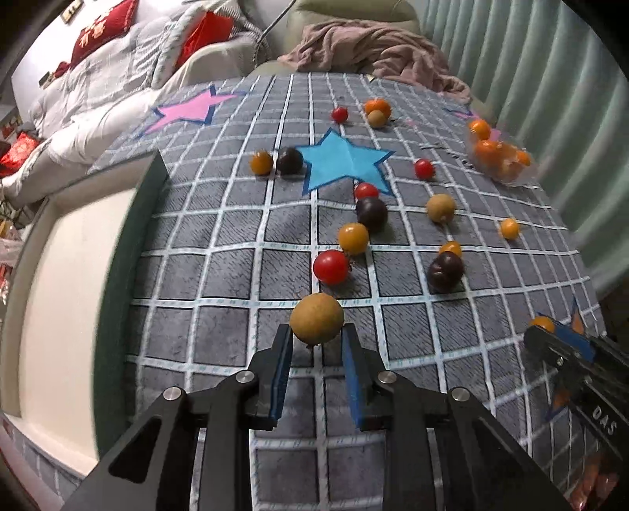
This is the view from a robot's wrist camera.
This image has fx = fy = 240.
Taking the red tomato at (331,267) as the reference, the blue star at (343,160) is farther away by 8.7 centimeters.
The distance between the camera and the tan longan at (317,318) comes out to 11.3 centimeters.
The z-distance from the camera to the point at (328,169) is 22.3 centimeters.
The range from the camera to the point at (264,241) is 17.2 centimeters.
The distance between the camera and the point at (310,392) comes out to 12.3 centimeters.
